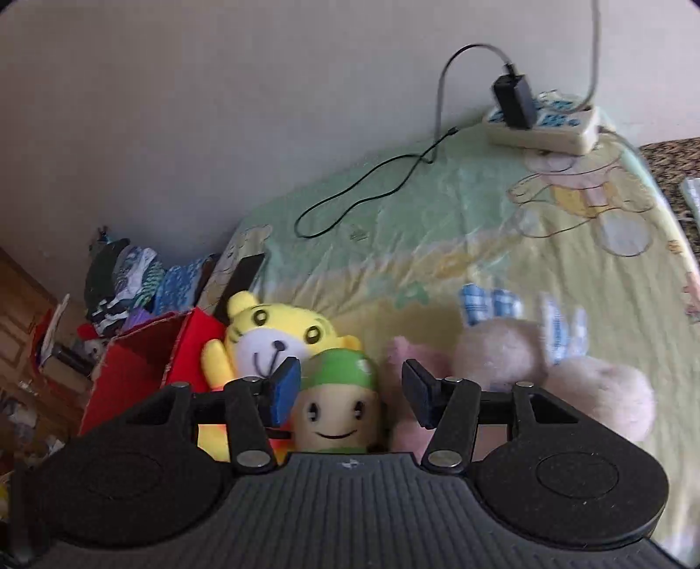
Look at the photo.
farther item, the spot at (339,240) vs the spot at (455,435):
the spot at (339,240)
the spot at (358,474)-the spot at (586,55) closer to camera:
the spot at (358,474)
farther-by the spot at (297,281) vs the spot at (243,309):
146 mm
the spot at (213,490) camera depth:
45 mm
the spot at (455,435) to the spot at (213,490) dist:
51 mm
